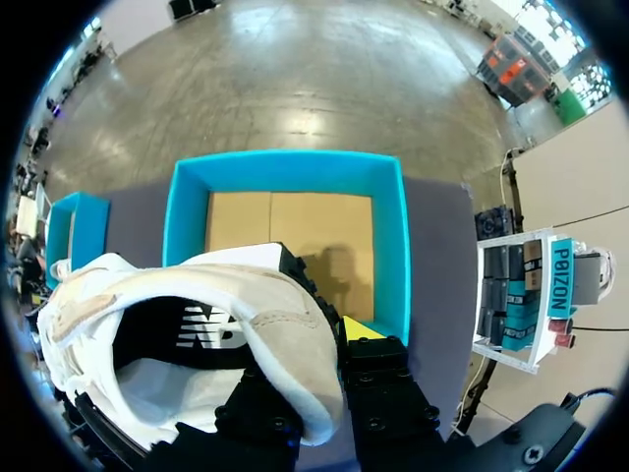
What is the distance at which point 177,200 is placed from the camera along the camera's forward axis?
10.57 inches

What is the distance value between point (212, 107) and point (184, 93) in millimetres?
539

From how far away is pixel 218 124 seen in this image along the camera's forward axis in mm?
1228

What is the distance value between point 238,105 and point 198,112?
37.8cm

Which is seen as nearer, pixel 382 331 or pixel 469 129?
pixel 382 331

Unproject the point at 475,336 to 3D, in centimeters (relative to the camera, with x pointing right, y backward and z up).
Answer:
(110.0, -114.3, -71.3)

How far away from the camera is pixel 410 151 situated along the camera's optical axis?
138.7cm

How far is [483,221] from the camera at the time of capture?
4.124 feet

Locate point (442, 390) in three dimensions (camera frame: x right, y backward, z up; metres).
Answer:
(0.323, -0.405, -0.422)

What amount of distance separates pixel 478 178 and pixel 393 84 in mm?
1199

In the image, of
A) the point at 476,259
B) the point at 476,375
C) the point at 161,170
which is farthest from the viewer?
the point at 476,375

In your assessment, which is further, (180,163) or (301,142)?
(301,142)

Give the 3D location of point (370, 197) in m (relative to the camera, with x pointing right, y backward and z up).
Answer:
(0.090, -0.434, 0.096)

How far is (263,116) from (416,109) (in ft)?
4.325

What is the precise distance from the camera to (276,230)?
0.402 meters

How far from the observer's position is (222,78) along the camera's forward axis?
1293 mm

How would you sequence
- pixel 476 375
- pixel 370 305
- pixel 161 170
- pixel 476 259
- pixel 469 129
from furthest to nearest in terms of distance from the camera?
pixel 469 129 > pixel 476 375 > pixel 161 170 > pixel 476 259 > pixel 370 305

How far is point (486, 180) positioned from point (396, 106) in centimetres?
108.9

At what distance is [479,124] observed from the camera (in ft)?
5.267

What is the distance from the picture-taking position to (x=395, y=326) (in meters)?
0.304

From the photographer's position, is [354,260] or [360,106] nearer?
[354,260]

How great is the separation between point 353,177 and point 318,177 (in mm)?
62

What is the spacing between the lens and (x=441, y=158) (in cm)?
142.4
